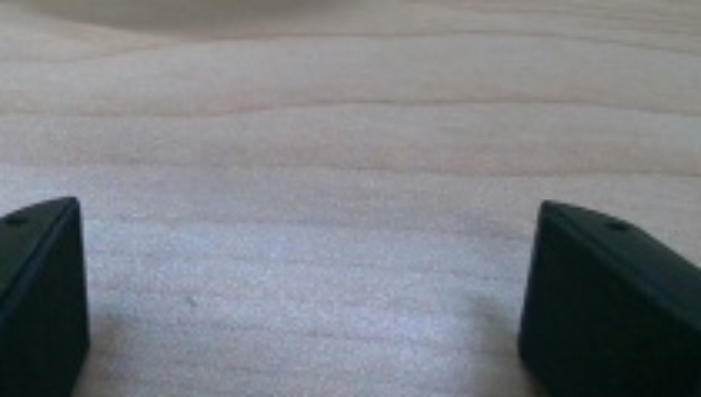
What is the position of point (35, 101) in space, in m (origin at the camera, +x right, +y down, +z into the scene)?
(-0.055, -0.017, 0.121)

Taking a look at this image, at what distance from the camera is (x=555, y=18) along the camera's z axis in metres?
0.146

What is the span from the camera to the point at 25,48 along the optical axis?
0.127 metres

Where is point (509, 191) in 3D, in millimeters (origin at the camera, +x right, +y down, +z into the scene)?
(25, -1, 124)

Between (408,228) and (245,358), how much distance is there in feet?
0.111

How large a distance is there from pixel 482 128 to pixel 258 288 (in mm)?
49

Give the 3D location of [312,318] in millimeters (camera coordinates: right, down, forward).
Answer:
(-6, 18, 108)

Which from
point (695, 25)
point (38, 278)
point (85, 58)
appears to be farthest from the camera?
point (695, 25)

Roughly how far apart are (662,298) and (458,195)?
0.052 m

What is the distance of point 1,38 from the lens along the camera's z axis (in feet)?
0.418

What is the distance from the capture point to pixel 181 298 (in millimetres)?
107

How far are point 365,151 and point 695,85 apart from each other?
6.3 cm

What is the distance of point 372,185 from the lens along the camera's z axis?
12.1 cm

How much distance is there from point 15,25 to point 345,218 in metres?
0.072

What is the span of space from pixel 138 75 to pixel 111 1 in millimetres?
19

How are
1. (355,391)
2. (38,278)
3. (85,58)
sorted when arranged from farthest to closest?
1. (85,58)
2. (355,391)
3. (38,278)

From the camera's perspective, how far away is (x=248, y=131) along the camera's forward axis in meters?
0.124

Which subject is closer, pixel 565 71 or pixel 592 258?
pixel 592 258

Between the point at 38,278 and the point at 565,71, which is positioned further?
the point at 565,71

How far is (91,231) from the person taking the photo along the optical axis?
0.362 feet

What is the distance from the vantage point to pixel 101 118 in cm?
12.1

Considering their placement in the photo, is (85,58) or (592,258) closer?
(592,258)

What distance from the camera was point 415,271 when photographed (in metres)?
0.115
